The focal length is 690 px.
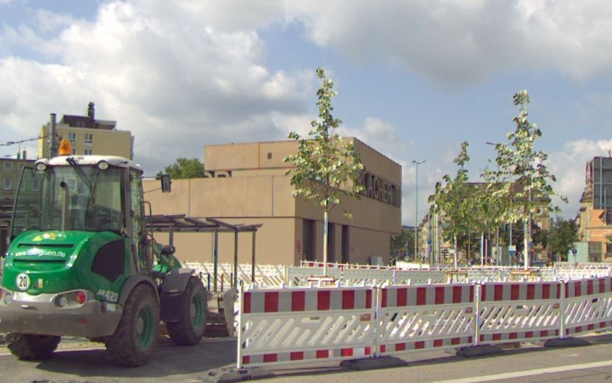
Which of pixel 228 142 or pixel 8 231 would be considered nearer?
pixel 8 231

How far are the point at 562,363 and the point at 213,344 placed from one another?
4786mm

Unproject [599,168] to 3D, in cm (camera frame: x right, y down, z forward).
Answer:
(1355, -96, 3375)

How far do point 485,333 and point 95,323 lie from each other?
6.20 m

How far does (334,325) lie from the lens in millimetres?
13103

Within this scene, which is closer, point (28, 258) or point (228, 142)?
point (28, 258)

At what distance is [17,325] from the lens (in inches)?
316

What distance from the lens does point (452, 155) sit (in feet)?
86.2

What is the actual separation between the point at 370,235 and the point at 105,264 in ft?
112

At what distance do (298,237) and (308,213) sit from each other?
7.08 feet

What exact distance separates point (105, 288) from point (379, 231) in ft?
121

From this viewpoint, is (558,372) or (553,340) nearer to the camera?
(558,372)

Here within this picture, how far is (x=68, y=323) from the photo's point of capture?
791 centimetres

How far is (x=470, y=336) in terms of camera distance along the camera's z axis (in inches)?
428

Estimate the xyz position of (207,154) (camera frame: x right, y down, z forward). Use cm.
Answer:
(-591, -210, 4060)

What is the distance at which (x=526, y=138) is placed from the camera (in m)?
19.9

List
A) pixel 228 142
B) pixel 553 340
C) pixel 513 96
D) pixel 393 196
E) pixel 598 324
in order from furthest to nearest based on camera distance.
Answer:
1. pixel 393 196
2. pixel 228 142
3. pixel 513 96
4. pixel 598 324
5. pixel 553 340

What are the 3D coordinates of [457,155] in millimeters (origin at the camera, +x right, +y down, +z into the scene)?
(5516, -1253, 26283)

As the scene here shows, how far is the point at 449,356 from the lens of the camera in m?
10.0

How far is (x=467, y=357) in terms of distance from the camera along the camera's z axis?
32.5ft

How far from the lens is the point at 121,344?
8.50 metres

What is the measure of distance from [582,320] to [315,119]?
764cm

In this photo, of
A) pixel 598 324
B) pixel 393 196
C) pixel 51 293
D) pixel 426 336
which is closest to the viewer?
pixel 51 293
